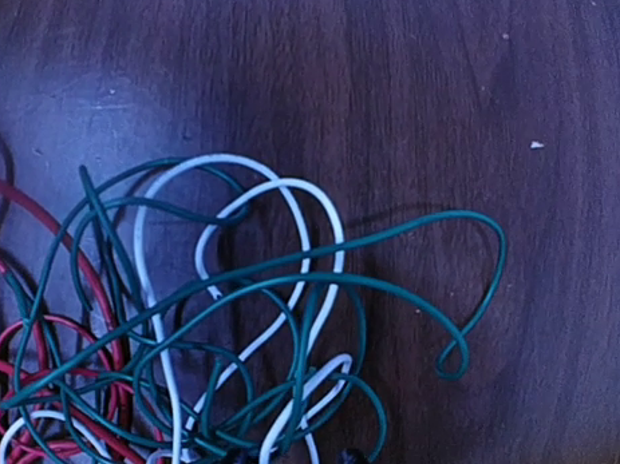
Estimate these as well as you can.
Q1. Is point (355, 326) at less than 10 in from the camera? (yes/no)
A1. yes

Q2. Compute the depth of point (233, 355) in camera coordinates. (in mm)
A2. 119 mm

